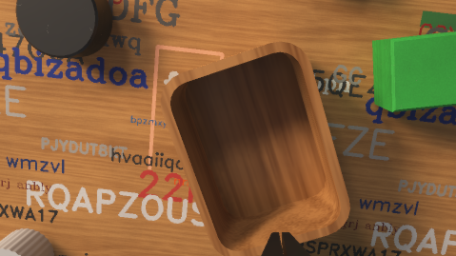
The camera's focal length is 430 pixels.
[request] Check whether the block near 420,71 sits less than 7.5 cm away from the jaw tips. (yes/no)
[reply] no
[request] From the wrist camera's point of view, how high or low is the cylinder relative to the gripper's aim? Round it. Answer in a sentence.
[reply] You need 7 cm up.
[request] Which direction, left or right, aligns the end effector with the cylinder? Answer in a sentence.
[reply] Pretty sure it's left.
